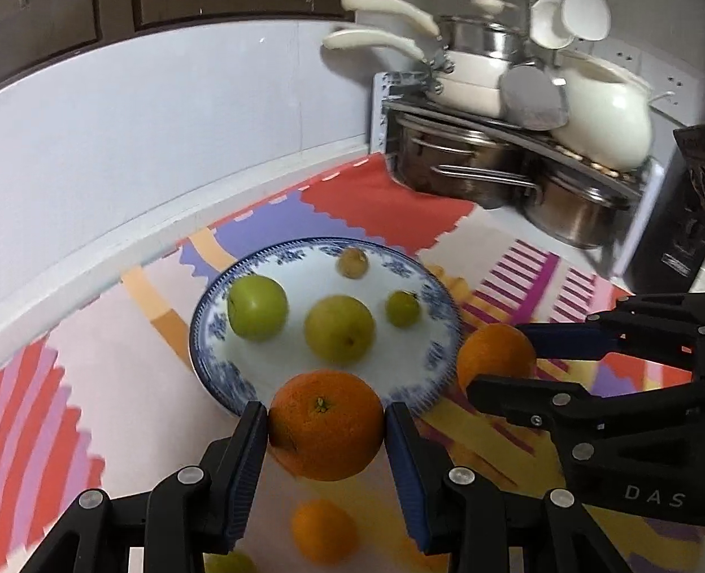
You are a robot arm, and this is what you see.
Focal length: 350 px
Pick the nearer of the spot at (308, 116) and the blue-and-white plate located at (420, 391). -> That would be the blue-and-white plate located at (420, 391).
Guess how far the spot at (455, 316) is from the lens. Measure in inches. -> Around 11.0 inches.
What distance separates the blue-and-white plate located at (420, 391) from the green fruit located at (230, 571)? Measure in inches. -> Around 6.4 inches, point to point.
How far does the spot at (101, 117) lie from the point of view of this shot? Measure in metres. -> The camera is 0.229 metres from the spot at (101, 117).
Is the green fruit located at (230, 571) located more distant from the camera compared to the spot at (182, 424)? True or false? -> False
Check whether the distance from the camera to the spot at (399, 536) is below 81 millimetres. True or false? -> False
